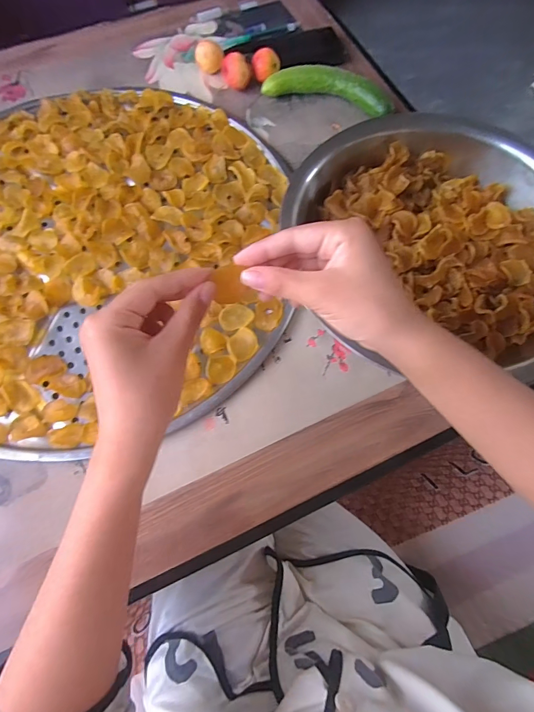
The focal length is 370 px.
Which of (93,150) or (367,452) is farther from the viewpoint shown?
(93,150)

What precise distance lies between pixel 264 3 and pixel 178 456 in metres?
0.74

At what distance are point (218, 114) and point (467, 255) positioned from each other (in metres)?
0.38

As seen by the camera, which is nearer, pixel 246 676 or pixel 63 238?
pixel 246 676

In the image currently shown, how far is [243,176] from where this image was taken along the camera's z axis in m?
0.48

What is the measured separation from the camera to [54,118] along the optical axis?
0.51 metres

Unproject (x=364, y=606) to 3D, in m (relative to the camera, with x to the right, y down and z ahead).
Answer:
(0.105, 0.270, 0.398)

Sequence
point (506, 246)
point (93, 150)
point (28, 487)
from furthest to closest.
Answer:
point (93, 150) > point (506, 246) > point (28, 487)

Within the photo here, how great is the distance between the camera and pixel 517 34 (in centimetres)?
165.5

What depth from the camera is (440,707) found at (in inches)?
10.15

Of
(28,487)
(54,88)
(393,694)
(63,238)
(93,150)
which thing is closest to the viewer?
(393,694)

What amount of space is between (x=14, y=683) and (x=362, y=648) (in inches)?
11.54

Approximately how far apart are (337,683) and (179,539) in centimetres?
16.9

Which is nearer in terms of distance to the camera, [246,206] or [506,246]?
[506,246]

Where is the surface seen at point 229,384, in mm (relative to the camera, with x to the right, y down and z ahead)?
(-40, 30, 391)

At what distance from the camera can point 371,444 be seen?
14.70 inches

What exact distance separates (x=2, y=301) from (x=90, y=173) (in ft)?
0.65

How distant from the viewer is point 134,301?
219 mm

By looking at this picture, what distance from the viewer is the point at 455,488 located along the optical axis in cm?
57.2

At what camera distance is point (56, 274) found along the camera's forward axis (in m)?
0.42

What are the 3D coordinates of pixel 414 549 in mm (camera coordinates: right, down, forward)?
(219, 287, 547)

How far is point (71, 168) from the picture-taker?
1.576 feet

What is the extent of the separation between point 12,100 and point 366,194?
0.53 meters
